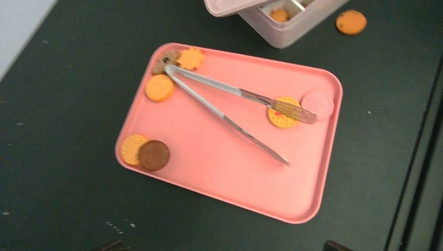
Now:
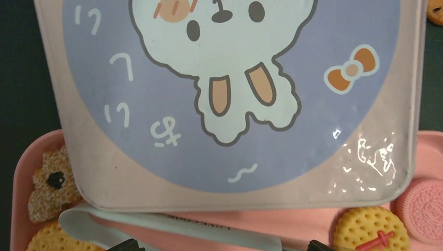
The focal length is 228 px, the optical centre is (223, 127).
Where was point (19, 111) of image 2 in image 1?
[161, 39]
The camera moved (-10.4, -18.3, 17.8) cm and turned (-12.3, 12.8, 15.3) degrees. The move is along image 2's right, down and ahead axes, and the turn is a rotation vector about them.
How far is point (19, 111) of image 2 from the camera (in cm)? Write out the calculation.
In image 1: (161, 39)
Lens distortion: small
With the camera's turn undone = (161, 39) rotated by (12.3, -12.8, -15.3) degrees = (56, -4)
Disparity in y = -4 - 111 = -115 px
Pixels from centre = -4 - 127 = -131 px
Depth = (focal length * move down - pixels from centre * move ahead) / disparity = (228 * (-18.3) - (-131) * 17.8) / (-115) = (-4172.4 - (-2331.8)) / (-115) = -1840.6 / (-115) = 16.0 cm
